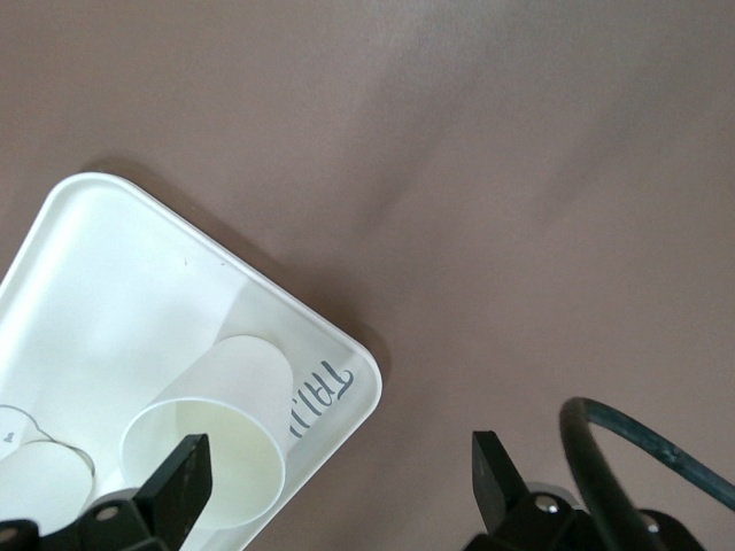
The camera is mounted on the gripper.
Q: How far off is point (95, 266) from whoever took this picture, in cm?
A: Point (95, 266) sits about 25.9 cm away.
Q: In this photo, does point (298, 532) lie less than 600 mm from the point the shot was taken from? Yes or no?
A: yes
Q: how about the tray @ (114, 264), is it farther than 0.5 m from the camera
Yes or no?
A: no
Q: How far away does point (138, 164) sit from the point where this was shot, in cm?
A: Looks like 24.4 cm.
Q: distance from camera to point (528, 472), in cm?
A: Maybe 30.6 cm.
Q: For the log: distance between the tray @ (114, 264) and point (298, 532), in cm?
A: It comes to 23.0 cm.
